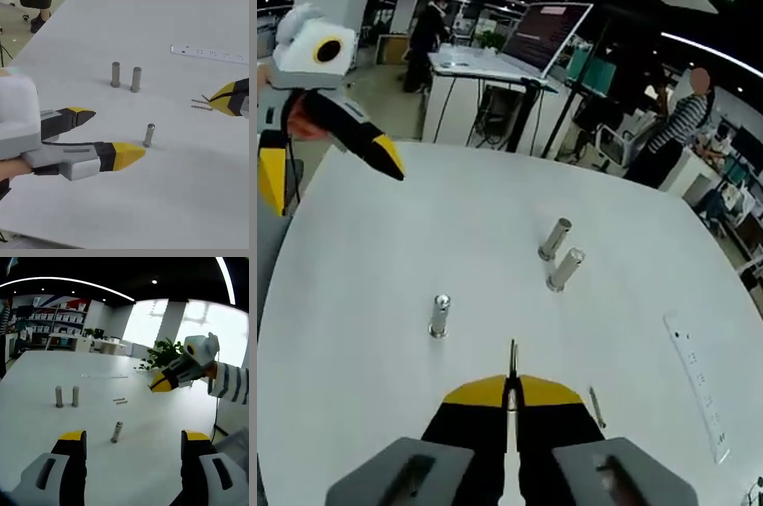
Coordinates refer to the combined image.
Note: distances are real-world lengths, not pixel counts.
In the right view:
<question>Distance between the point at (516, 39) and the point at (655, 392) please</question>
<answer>Approximately 924 mm</answer>
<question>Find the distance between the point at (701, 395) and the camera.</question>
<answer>Approximately 294 mm</answer>
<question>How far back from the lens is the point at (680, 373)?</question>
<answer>Approximately 314 mm</answer>
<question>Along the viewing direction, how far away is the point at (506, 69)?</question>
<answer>Approximately 519 mm</answer>
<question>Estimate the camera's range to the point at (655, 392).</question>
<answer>Approximately 281 mm</answer>
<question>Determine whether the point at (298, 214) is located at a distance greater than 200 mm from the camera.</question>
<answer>Yes</answer>
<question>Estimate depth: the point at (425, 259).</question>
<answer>Approximately 312 mm</answer>
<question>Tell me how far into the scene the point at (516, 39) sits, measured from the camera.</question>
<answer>Approximately 607 mm</answer>
